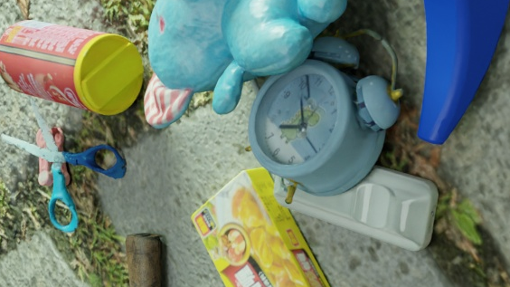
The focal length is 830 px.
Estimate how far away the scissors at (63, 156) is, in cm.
75.2
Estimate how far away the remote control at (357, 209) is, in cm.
58.8
